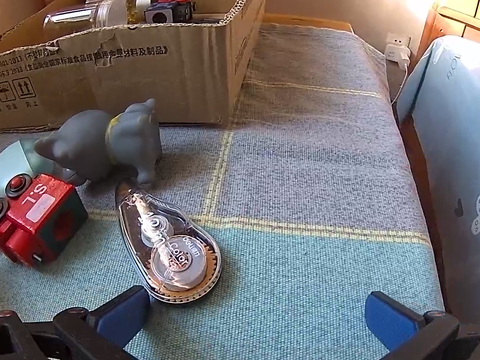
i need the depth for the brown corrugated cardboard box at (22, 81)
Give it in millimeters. 197mm, roughly.
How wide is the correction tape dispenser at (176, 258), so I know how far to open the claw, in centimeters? Around 3.6cm, I'd say.
